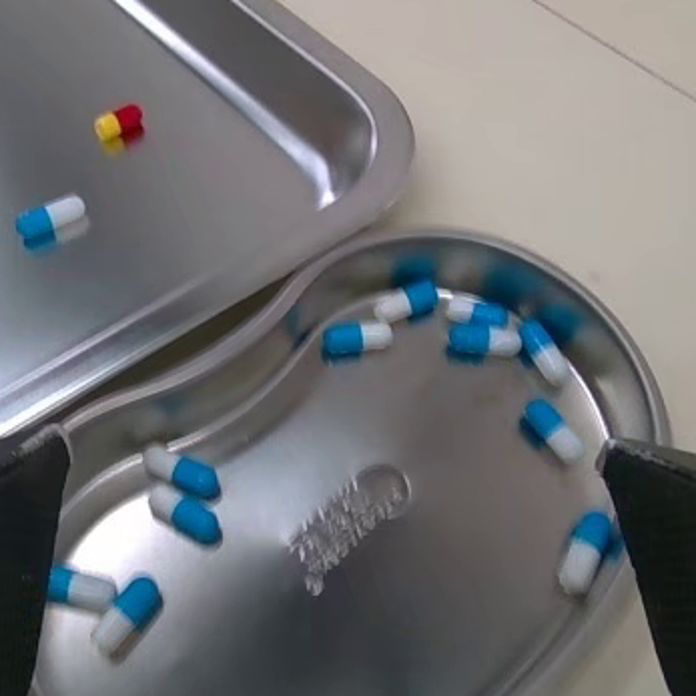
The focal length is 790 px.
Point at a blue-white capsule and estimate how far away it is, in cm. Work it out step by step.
Location: (544, 418)
Opposite edges: (528, 403), (581, 459)
Apparent size = sqrt((581 - 528)^2 + (459 - 403)^2) = 77 px
Real size: about 2.0 cm
Depth = focal length * real size / apparent size = 790 * 2.0 / 77 = 20.5 cm
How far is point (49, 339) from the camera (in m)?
0.238
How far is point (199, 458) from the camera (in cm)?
21.2
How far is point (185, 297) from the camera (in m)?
0.213
